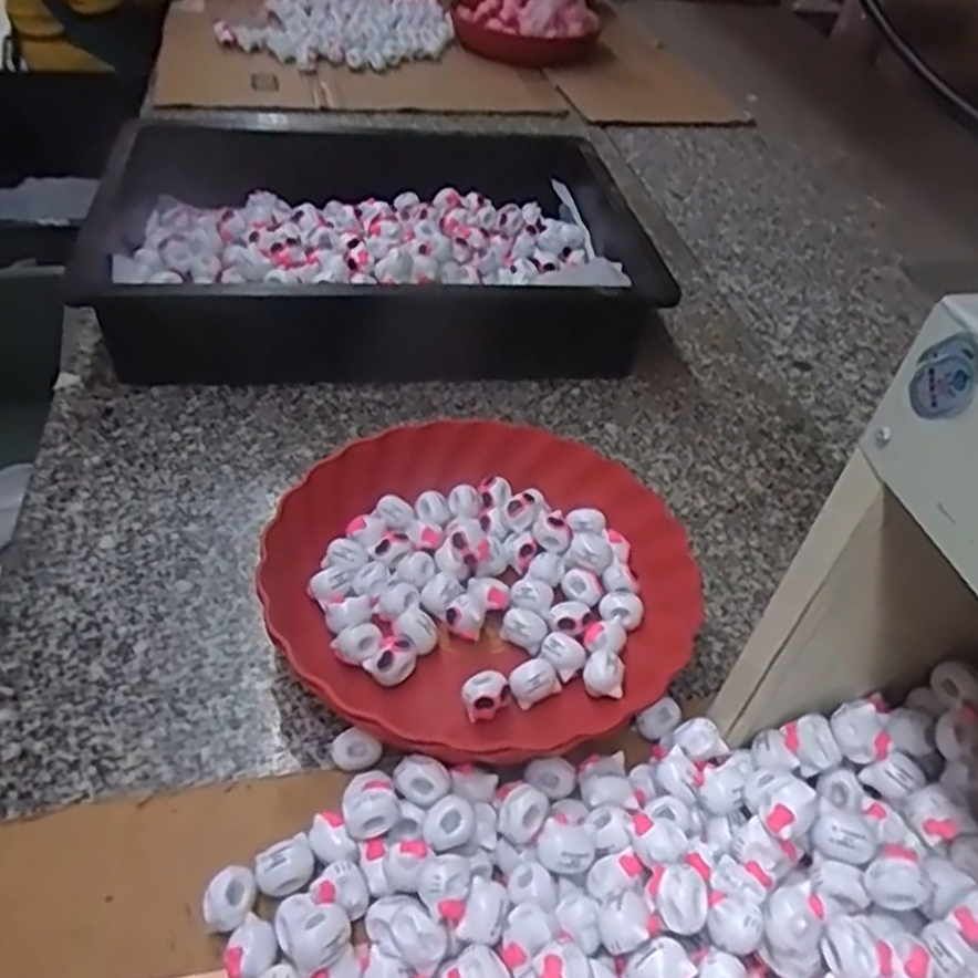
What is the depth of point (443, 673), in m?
0.462
